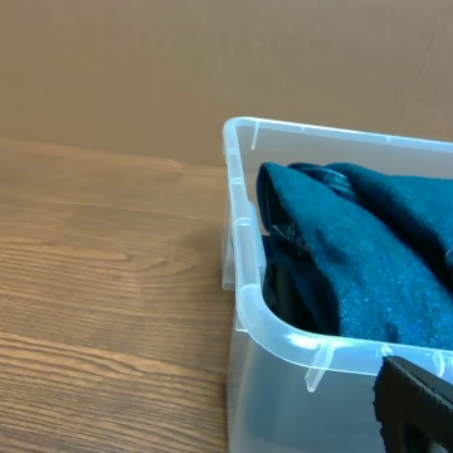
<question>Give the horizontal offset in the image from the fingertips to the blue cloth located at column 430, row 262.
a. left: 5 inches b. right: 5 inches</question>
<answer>b.</answer>
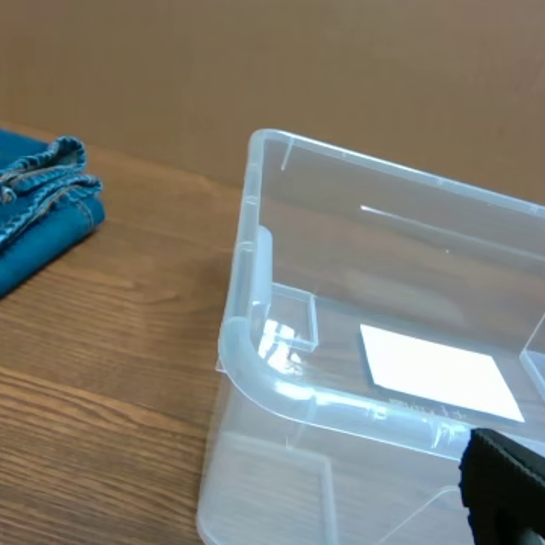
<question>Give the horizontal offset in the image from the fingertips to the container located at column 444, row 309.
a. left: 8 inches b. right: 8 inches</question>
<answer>b.</answer>
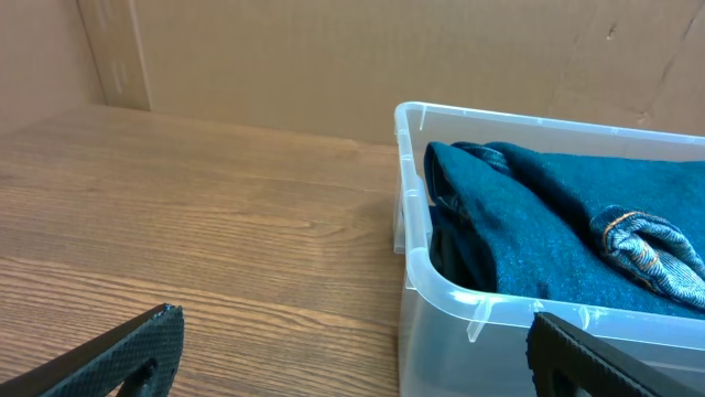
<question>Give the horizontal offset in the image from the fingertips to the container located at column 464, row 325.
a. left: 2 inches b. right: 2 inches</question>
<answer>b.</answer>
